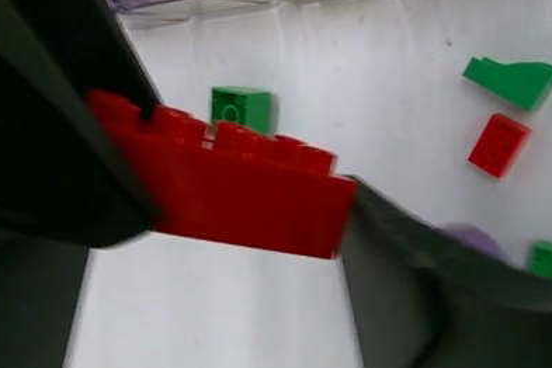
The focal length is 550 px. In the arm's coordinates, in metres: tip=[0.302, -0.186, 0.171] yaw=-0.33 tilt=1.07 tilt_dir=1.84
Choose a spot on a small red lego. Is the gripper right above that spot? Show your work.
Small red lego: pixel (504, 136)
Spot straight below the gripper: (458, 140)
Offset right in the image ≈ 0.024 m
Offset up in the image ≈ 0.004 m
Image right, in the arm's axes = (cos(yaw), sin(yaw)) = (cos(-0.33), sin(-0.33)) = (0.946, -0.324)
Image up, in the arm's axes = (-sin(yaw), cos(yaw)) = (0.324, 0.946)
Move = offset right × image right + offset up × image up = 0.024 × (0.946, -0.324) + 0.004 × (0.324, 0.946) = (0.024, -0.004) m
Goal = tip + move = (0.302, -0.186) + (0.024, -0.004) = (0.326, -0.190) m
Length of the move = √(0.024² + (-0.004)²) = 0.024 m
Lined up (within 0.02 m)? 0.024 ≥ 0.02, so no
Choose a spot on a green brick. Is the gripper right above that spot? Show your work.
Green brick: pixel (243, 106)
Spot straight below the gripper: (458, 140)
Offset right in the image ≈ -0.122 m
Offset up in the image ≈ 0.013 m
Image right, in the arm's axes = (cos(yaw), sin(yaw)) = (cos(-0.33), sin(-0.33)) = (0.946, -0.324)
Image up, in the arm's axes = (-sin(yaw), cos(yaw)) = (0.324, 0.946)
Move = offset right × image right + offset up × image up = -0.122 × (0.946, -0.324) + 0.013 × (0.324, 0.946) = (-0.111, 0.052) m
Goal = tip + move = (0.302, -0.186) + (-0.111, 0.052) = (0.191, -0.134) m
Length of the move = √((-0.111)² + 0.052²) = 0.123 m
Lined up (within 0.02 m)? 0.123 ≥ 0.02, so no
